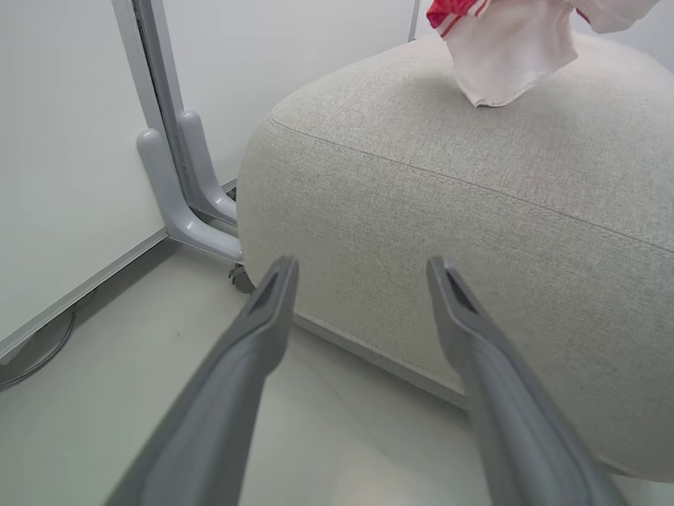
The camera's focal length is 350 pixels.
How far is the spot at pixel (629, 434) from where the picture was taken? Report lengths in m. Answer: 0.259 m.
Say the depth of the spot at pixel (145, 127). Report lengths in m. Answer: 0.502 m.
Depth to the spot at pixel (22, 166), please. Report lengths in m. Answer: 0.390 m.
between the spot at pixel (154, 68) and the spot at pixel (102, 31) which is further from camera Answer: The spot at pixel (154, 68).
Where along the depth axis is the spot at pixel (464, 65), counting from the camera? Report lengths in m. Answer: 0.316 m.
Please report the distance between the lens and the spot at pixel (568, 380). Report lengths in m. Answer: 0.262 m.
